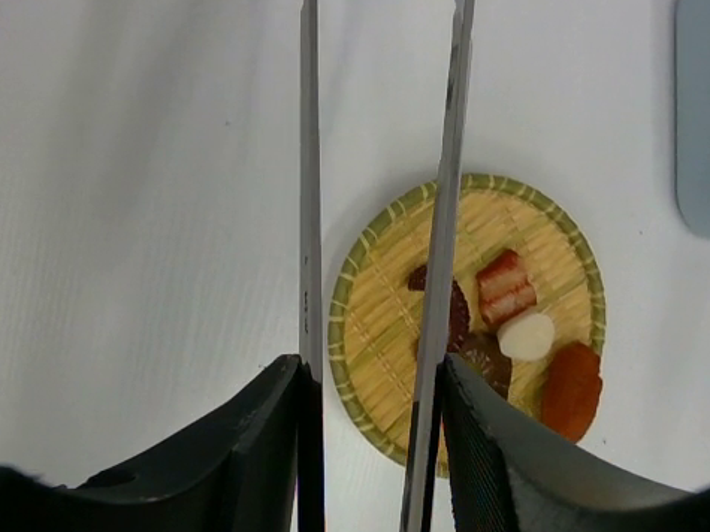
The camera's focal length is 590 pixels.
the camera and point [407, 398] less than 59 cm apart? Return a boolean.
true

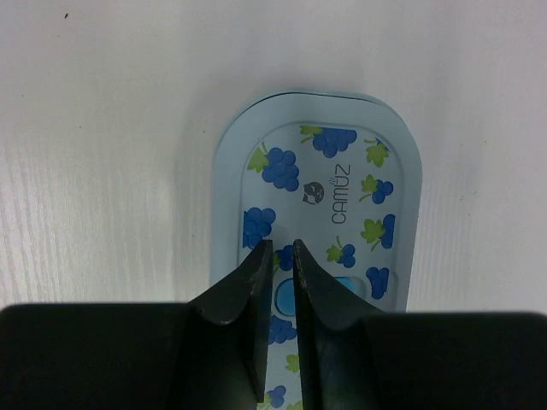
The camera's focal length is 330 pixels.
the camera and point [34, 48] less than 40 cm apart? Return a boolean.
true

